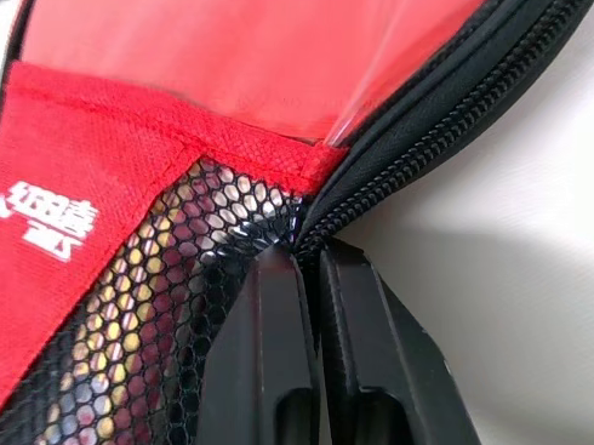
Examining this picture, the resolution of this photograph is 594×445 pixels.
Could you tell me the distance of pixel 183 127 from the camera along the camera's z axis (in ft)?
0.364

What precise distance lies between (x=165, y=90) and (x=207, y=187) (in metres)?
0.033

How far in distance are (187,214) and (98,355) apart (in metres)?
0.036

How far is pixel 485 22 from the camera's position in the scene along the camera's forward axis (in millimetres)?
79

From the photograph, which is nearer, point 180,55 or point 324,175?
point 324,175

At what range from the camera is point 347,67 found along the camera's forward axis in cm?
9.6

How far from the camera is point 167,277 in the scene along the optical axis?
0.328 feet

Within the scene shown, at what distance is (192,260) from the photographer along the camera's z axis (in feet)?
0.328

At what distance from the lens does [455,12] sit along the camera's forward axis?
8.2cm

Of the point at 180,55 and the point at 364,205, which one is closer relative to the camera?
the point at 364,205

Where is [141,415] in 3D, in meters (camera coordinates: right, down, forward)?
(-0.031, 0.039, 0.094)

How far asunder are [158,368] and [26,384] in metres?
0.036

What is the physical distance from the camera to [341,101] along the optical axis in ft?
0.307

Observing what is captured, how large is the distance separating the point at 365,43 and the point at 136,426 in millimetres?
88

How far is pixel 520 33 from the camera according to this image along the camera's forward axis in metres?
0.079

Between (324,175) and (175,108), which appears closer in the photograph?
(324,175)

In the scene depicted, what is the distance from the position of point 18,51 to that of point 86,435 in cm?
12.5

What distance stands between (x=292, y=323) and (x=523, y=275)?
5.0cm

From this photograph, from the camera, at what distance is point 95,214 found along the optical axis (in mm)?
112

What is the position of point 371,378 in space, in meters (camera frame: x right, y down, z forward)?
(0.009, 0.020, 0.062)

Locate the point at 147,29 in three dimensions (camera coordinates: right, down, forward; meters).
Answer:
(-0.041, -0.054, 0.129)
